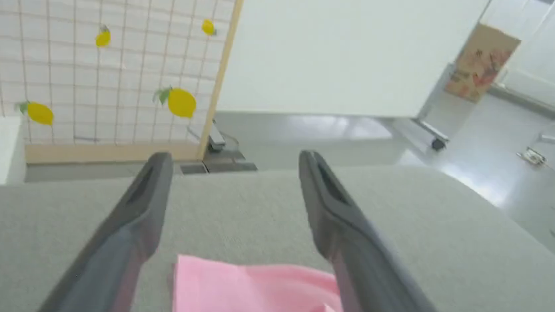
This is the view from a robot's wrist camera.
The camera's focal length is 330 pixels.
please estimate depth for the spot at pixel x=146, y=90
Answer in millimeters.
760mm.

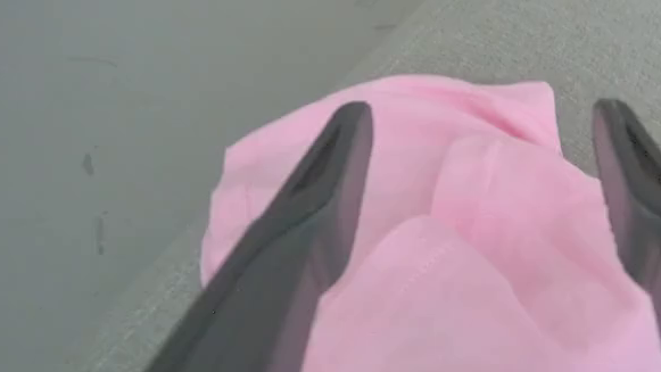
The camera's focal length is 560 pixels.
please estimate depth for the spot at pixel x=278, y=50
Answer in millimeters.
729mm.

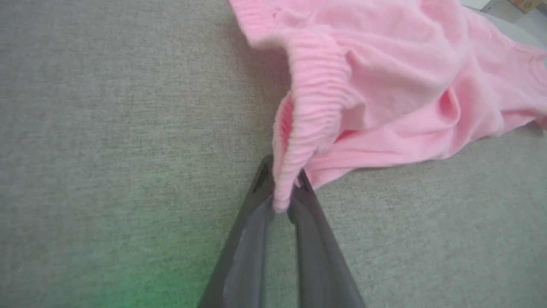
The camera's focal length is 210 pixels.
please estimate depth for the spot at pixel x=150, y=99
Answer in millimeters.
103mm.

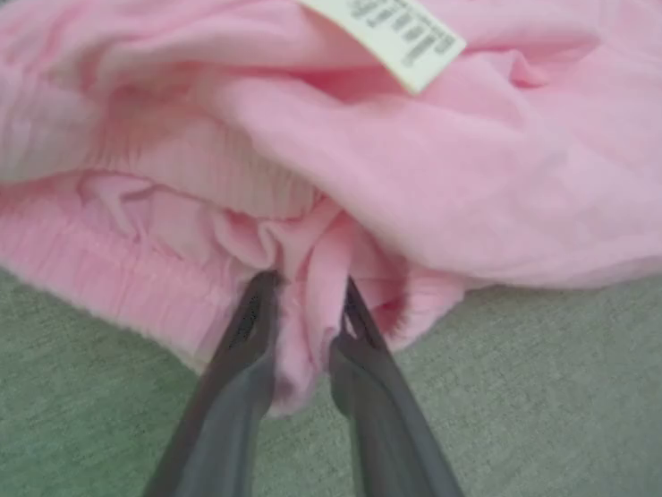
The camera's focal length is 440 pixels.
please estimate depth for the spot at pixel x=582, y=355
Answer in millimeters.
159mm.

